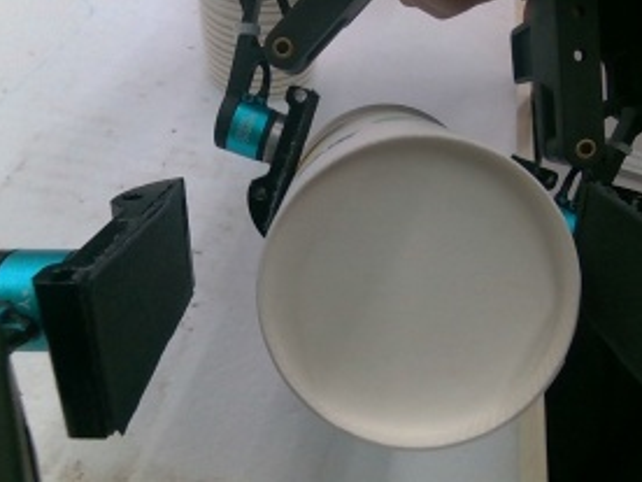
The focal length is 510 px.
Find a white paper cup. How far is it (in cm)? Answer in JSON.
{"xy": [419, 285], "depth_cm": 7.7}
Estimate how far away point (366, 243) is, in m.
0.07
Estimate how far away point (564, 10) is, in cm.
12.4
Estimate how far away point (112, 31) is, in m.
0.35
